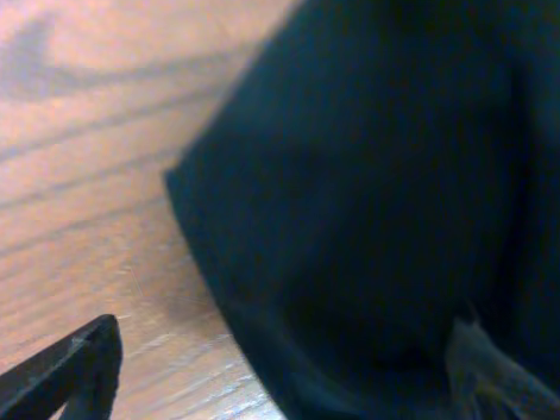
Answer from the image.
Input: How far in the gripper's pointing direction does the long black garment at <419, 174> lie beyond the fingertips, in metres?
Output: 0.045
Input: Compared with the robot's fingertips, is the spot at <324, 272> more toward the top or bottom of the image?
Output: top
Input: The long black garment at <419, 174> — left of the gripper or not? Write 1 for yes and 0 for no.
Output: 0
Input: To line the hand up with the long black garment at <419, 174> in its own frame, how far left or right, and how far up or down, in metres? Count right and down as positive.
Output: 0.045, -0.028
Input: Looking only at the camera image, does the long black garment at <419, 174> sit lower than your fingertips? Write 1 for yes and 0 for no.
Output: 0
